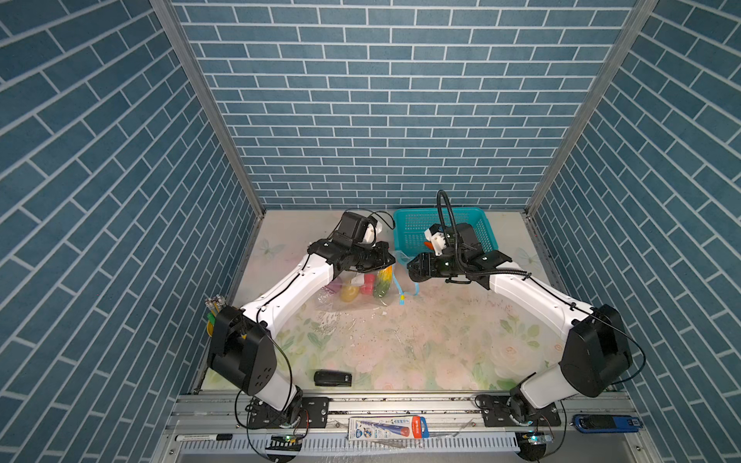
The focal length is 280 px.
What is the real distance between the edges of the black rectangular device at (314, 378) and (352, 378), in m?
0.104
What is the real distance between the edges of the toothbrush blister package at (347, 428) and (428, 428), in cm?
21.0
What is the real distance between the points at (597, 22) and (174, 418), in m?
1.535
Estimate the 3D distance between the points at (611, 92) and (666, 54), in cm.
16.3
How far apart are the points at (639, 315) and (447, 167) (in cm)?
72.6
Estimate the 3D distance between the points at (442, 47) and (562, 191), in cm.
67.9
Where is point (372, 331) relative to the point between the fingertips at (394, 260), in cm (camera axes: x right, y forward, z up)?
-6.7, 7.9, -22.9
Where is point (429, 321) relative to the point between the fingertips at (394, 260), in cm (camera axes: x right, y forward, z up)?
11.8, 10.8, -20.6
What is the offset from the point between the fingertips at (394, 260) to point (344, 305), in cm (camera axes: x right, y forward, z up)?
-16.4, 12.8, -16.0
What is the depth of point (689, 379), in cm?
62.3
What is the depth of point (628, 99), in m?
0.780
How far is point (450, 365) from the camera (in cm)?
83.8
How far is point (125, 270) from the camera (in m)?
0.614
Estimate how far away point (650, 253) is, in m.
0.709
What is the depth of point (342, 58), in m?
0.809
